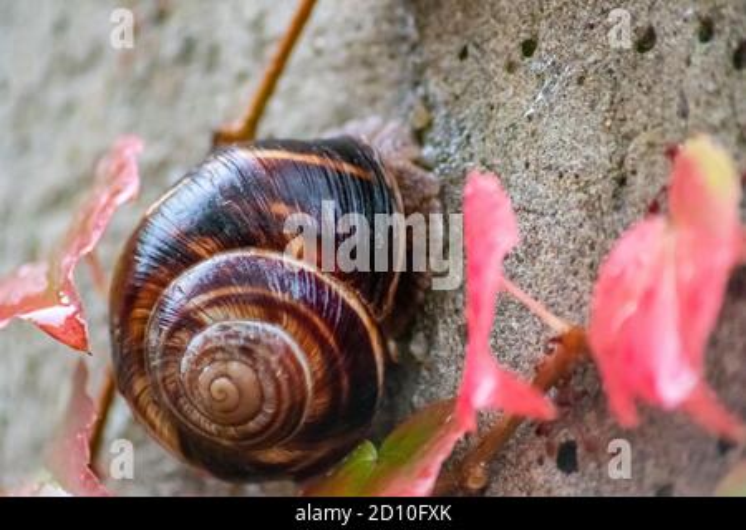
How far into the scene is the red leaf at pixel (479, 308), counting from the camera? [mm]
149 millimetres
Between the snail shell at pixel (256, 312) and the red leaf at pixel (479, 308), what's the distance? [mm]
40 millimetres
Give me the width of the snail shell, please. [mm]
33 millimetres
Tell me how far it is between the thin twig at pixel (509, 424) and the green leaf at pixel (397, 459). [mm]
13 millimetres
